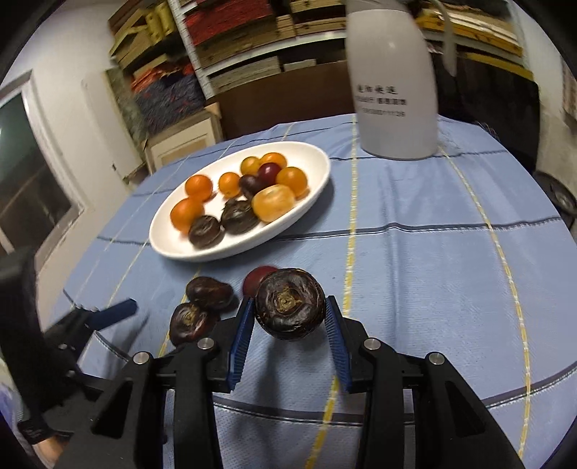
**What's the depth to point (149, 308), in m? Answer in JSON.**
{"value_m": 0.208}

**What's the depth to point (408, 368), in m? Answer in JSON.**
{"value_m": 0.064}

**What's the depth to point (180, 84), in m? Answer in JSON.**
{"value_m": 0.980}

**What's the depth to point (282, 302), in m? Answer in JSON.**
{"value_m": 0.114}

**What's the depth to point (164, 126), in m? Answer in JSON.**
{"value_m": 1.186}

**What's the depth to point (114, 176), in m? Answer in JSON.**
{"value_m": 1.050}

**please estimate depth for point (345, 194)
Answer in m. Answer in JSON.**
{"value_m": 0.258}

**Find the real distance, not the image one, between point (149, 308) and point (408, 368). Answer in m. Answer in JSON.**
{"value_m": 0.251}

